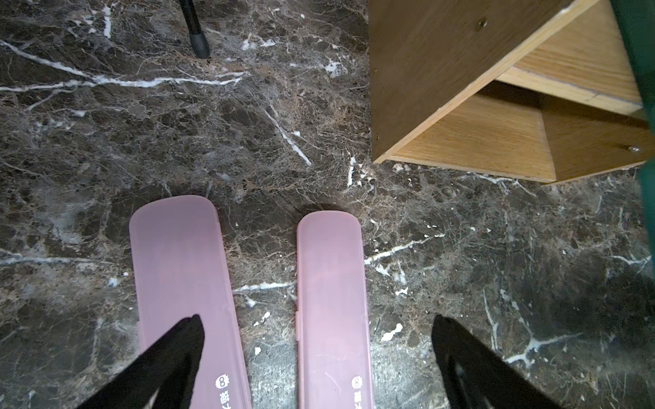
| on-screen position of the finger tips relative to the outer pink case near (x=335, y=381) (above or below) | above |
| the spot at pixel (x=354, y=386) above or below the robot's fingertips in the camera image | below |
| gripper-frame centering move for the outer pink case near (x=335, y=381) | right by 1 cm, down by 16 cm |
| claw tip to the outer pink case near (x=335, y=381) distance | 17 cm |
